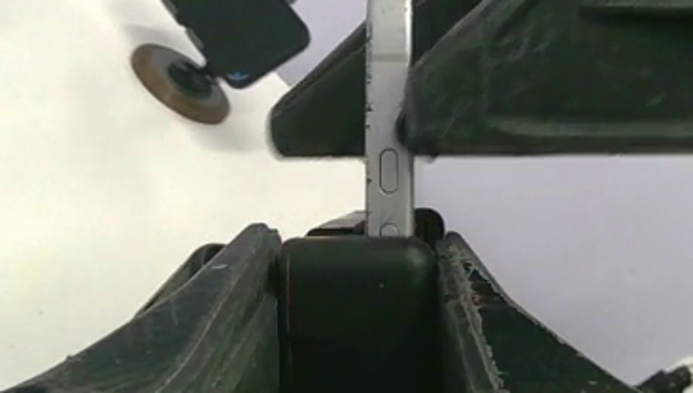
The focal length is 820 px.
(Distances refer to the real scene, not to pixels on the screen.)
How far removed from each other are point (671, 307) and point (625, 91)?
2.299ft

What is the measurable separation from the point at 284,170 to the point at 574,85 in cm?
58.7

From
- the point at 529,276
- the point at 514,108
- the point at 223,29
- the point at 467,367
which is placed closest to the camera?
the point at 467,367

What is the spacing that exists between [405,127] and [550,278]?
28.25 inches

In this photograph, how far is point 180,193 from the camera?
57.7 centimetres

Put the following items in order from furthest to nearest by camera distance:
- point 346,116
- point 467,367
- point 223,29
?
1. point 223,29
2. point 346,116
3. point 467,367

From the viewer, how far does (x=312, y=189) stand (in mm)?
717

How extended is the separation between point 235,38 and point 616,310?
45.1 centimetres

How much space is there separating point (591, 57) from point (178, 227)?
1.443 ft

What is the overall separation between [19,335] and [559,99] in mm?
336

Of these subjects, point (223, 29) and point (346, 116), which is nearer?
point (346, 116)

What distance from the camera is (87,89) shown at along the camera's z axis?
59.3cm

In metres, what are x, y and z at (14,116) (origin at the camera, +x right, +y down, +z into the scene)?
(-0.205, -0.050, 0.516)

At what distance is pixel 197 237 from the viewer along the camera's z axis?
55.2 cm

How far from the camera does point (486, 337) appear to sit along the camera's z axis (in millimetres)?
93

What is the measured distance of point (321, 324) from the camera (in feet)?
0.32

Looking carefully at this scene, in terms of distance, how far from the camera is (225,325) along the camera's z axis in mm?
97

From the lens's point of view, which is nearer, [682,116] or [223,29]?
[682,116]

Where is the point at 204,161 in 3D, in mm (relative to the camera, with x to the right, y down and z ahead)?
(-107, -27, 633)

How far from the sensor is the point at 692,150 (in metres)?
0.14

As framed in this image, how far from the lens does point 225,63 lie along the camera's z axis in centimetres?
62.4

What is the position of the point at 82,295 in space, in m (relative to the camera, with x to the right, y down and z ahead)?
(-0.139, 0.052, 0.443)

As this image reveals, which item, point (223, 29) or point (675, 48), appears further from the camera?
point (223, 29)
